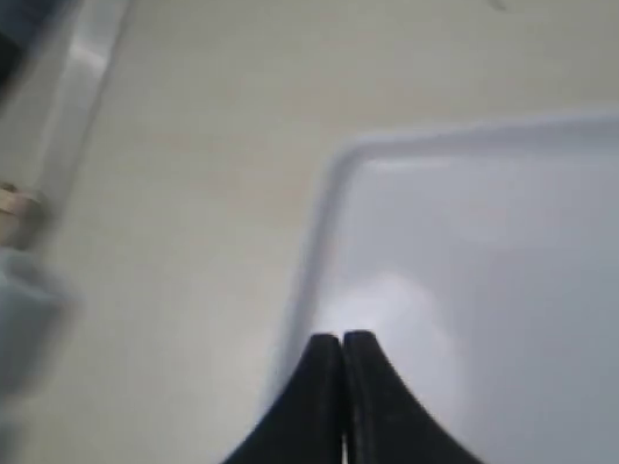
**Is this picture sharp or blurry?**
It's quite blurry, with soft edges on nearly everything in view.

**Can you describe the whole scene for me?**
A pale, tray-like shape with a raised rim and rounded corner fills much of the right side, resting on a beige surface. Dark gripper fingers come up from the bottom edge. Along the left edge are some blurry things, including a greyish strip and a pale blue-grey object.

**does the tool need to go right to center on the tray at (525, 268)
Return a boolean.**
true

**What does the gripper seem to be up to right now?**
Its dark fingers are together over a pale surface with nothing clearly held, so the exact task isn't clear.

